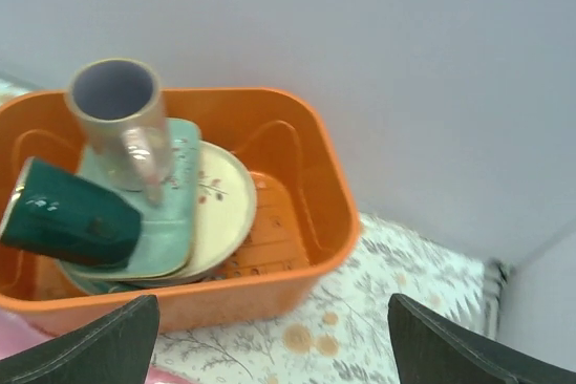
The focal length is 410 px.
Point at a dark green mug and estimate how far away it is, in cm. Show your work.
Location: (62, 217)
Edges: (11, 197), (135, 244)
Size in pixels = √((135 − 11)² + (244 − 197)²) = 133 px
True size ≈ 11.1 cm
Depth = focal length × true size ÷ size in pixels = 410 × 11.1 ÷ 133 = 34.2 cm
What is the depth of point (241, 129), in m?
0.57
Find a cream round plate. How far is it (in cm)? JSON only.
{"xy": [226, 193], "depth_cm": 51.4}
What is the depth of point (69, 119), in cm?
49.6
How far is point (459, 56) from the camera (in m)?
0.45
